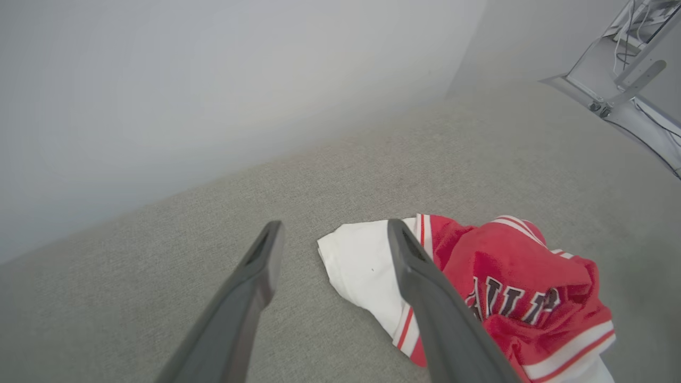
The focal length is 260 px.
- pixel (400, 86) depth estimate: 601 millimetres
- spatial distance pixel (380, 198) to pixel (442, 307): 275 millimetres
- farther item, pixel (380, 198) vs pixel (442, 307): pixel (380, 198)
